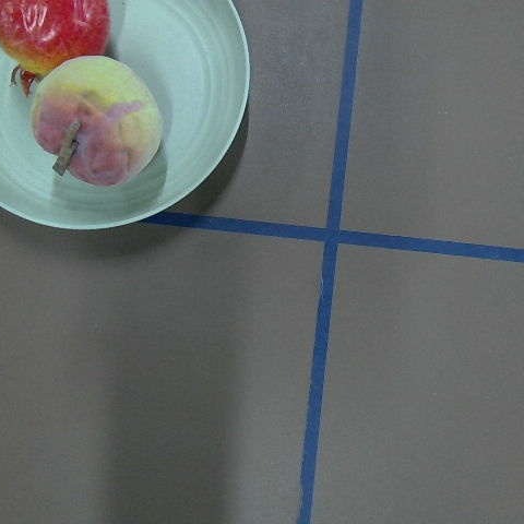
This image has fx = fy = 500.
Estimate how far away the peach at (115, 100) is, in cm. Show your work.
True size ≈ 6.3 cm
Opposite edges: (72, 144), (139, 77)
Apparent size = √((139 − 72)² + (144 − 77)²) = 95 px
Distance = focal length × true size ÷ apparent size = 500 × 6.3 ÷ 95 = 33.2 cm
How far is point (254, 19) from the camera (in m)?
0.405
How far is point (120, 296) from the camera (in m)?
0.385
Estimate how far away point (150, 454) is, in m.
0.376
